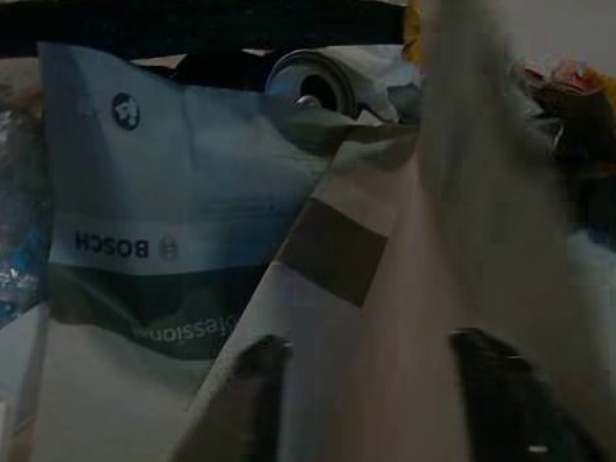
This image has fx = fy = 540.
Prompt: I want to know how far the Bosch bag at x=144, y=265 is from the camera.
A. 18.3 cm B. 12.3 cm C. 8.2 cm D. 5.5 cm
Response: A

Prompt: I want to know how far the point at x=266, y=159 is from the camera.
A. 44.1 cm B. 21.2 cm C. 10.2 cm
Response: B

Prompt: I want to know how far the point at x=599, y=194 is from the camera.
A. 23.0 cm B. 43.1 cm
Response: A

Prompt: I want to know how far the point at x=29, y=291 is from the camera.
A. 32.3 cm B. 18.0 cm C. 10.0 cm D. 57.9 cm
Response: B

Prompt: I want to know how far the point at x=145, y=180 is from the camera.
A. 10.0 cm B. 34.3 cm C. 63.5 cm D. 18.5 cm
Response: D

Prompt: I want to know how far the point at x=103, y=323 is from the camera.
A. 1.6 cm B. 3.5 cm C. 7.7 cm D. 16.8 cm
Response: D

